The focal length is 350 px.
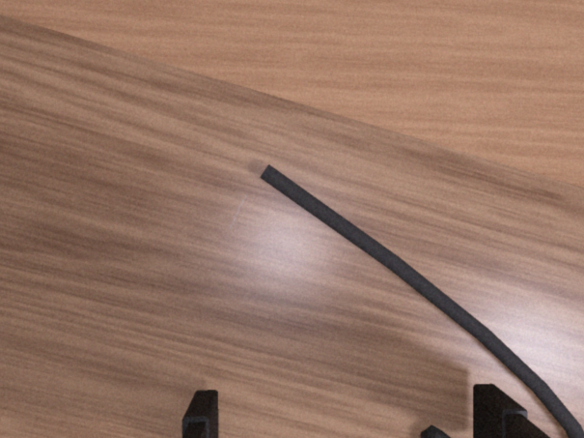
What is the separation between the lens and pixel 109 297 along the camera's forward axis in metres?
0.137

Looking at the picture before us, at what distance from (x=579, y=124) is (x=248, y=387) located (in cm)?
17.2

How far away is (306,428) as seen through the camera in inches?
5.60

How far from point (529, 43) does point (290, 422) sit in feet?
0.592

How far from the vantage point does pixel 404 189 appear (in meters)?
0.142

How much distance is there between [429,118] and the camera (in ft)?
0.469

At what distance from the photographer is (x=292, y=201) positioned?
14.0 cm

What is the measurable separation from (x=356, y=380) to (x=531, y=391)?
0.074 m

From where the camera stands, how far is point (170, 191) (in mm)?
137

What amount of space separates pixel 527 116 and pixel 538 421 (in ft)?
0.414

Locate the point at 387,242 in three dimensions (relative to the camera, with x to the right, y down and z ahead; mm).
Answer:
(38, 9, 142)

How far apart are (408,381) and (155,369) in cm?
10.1

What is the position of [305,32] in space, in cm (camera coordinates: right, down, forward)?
(0.5, -7.3, 13.9)

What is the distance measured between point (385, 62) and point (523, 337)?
126mm

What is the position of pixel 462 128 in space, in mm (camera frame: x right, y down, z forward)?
(69, -37, 144)

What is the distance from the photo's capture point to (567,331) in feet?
0.484

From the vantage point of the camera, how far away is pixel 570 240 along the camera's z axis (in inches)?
5.78

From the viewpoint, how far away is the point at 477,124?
5.68 inches
